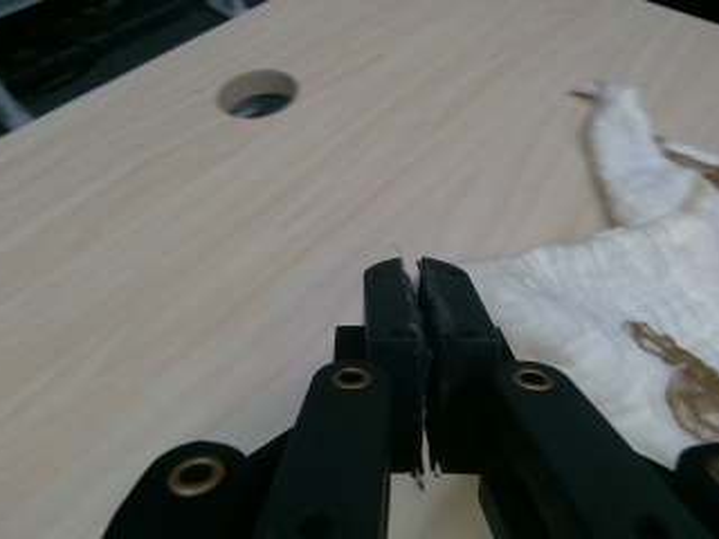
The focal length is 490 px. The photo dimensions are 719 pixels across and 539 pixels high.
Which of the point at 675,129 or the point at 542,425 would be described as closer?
the point at 542,425

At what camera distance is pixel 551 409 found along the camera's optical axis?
6.5cm

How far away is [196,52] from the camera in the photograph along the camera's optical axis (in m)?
0.336

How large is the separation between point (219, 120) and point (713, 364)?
0.276 m

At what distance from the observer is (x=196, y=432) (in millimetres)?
185

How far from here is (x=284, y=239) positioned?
23.6cm

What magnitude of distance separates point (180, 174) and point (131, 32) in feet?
5.620

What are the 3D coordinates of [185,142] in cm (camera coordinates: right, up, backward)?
(-10.0, 7.3, -28.1)

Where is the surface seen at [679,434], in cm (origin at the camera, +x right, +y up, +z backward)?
(11.2, -5.8, -16.8)

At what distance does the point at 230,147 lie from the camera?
10.93 inches

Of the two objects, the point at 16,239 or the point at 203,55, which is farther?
the point at 203,55

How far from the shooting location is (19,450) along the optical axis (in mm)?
185

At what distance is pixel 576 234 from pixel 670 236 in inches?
1.71

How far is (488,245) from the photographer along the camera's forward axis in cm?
22.8

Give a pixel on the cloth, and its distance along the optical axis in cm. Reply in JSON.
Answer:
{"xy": [679, 293], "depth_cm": 20.7}

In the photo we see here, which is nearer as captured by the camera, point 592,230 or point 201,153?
point 592,230

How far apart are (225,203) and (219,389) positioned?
0.333 feet

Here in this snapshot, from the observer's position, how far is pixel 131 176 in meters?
0.268
